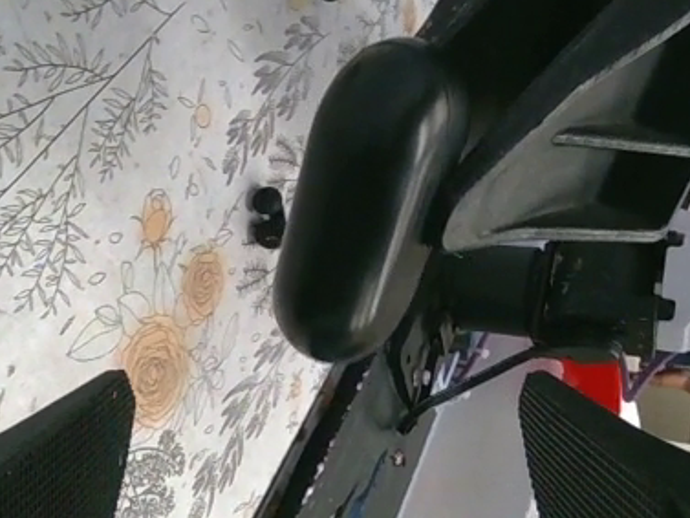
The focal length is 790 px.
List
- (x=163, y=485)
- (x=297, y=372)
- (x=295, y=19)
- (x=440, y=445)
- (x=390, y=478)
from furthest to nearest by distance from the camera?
(x=440, y=445) > (x=390, y=478) > (x=297, y=372) > (x=295, y=19) > (x=163, y=485)

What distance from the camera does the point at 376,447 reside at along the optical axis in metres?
0.477

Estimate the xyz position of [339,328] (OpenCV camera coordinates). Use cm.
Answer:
(-0.1, 1.3, 15.0)

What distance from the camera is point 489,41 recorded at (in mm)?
185

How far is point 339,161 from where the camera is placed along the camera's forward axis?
0.140 m

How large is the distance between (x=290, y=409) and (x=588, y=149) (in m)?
0.239

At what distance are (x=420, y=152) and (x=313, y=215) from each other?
0.022m

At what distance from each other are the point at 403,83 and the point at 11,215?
0.136 meters

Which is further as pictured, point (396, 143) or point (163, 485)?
point (163, 485)

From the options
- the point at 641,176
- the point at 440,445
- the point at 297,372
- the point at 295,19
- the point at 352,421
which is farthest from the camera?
the point at 440,445

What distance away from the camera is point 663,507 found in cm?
8.5

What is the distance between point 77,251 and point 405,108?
14.7 centimetres

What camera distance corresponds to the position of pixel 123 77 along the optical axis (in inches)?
10.28

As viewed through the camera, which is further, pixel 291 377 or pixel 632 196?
pixel 291 377

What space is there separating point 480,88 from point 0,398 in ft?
0.519

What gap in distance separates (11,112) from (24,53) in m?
0.018

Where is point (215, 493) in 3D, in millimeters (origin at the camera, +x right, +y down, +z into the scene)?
(-55, 99, 328)

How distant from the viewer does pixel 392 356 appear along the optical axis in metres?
0.481

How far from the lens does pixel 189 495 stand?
0.312m

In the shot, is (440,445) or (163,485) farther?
(440,445)

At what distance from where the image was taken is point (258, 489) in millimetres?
362

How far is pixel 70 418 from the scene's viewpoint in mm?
114

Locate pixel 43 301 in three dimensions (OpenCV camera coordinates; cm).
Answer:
(-9.2, 1.3, 23.7)
